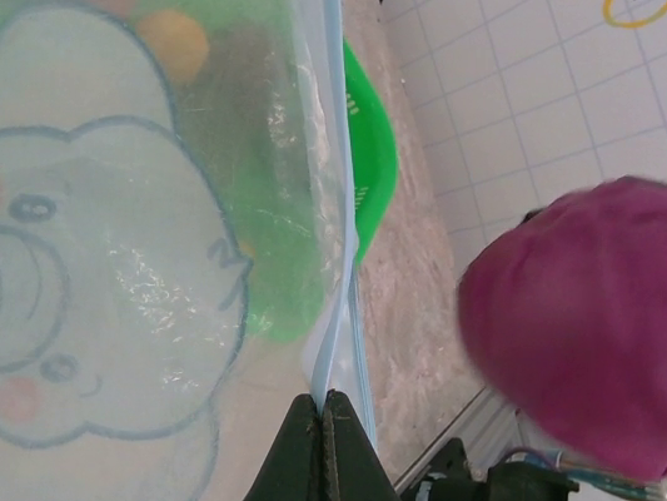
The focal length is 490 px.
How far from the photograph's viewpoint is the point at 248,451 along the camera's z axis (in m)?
0.338

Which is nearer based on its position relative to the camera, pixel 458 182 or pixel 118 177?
pixel 118 177

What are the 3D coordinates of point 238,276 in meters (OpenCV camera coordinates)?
(-0.066, 0.018, 0.341)

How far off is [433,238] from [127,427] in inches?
19.34

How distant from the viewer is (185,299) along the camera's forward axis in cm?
32.0

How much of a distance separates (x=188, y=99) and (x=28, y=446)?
0.239 meters

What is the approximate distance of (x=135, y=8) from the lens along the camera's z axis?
335 millimetres

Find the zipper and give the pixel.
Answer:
(346, 198)

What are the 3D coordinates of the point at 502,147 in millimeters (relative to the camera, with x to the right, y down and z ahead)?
(248, -151, 729)

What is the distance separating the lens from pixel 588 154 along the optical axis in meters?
0.667

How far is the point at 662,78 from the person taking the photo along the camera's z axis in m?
0.607

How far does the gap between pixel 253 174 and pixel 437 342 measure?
0.380 m

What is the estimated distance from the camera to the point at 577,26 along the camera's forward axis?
0.649 m

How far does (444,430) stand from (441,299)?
0.540 feet

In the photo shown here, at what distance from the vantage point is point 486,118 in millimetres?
735

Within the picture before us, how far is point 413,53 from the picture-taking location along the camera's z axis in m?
0.784

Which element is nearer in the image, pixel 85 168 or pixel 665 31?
pixel 85 168

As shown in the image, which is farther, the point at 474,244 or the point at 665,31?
the point at 474,244
